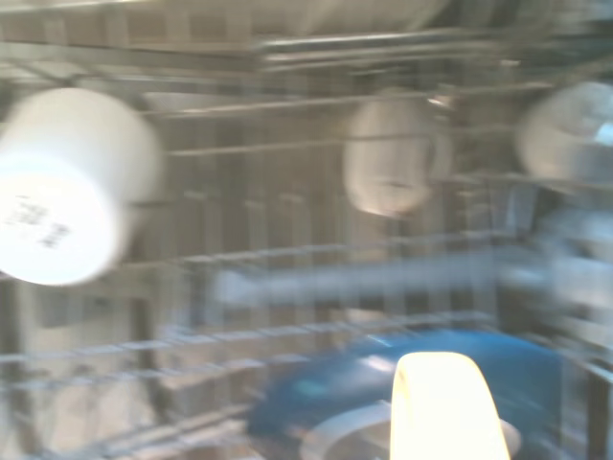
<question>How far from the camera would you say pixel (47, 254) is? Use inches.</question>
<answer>13.1 in</answer>
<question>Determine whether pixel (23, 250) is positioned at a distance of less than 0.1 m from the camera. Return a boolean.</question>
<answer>False</answer>
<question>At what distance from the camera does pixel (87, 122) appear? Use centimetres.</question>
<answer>33.4 cm</answer>
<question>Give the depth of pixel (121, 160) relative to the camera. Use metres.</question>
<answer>0.338 m</answer>
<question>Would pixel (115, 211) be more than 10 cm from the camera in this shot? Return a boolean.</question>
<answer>True</answer>
